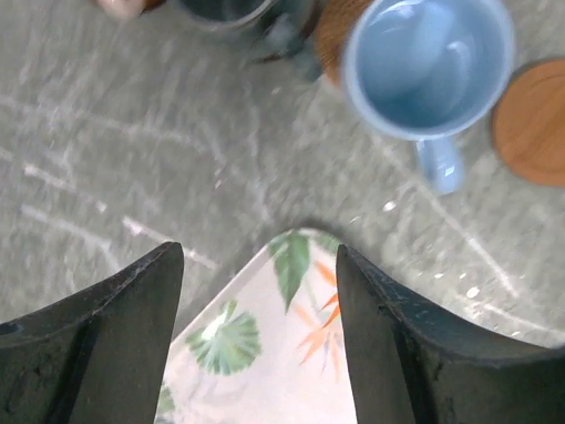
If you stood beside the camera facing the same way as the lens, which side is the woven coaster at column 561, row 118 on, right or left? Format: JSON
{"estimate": "right"}
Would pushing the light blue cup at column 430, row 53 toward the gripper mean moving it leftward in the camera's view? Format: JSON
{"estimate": "yes"}
